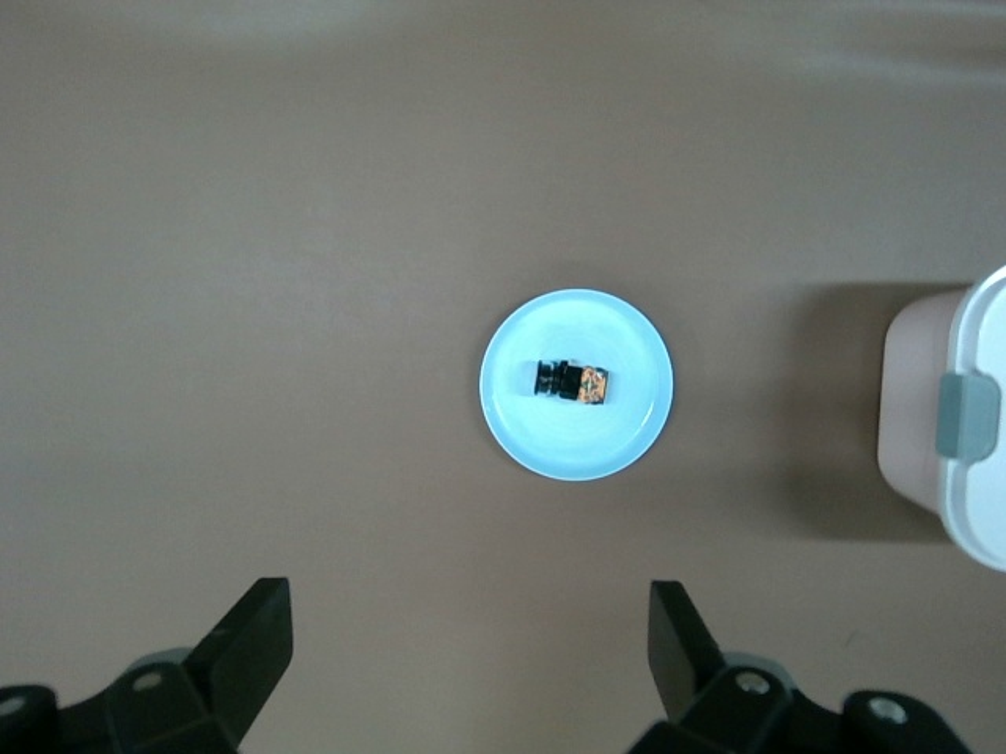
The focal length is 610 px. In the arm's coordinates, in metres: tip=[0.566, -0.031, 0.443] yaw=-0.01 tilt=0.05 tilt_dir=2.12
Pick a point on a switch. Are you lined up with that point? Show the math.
Switch: at (572, 382)
Spot straight below the gripper: (509, 424)
Offset right in the picture ~ 0.062 m
Offset up in the picture ~ 0.043 m
Picture right, in the arm's axes = (cos(yaw), sin(yaw)) = (cos(-0.01), sin(-0.01)) = (1.000, -0.010)
Picture up, in the arm's axes = (-sin(yaw), cos(yaw)) = (0.010, 1.000)
Move = offset right * picture right + offset up * picture up = 0.062 * (1.000, -0.010) + 0.043 * (0.010, 1.000) = (0.062, 0.042) m
Goal = tip + move = (0.566, -0.031) + (0.062, 0.042) = (0.628, 0.011) m
Length of the move = sqrt(0.062**2 + 0.042**2) = 0.075 m
Lined up (within 0.02 m)? 0.075 >= 0.02, so no
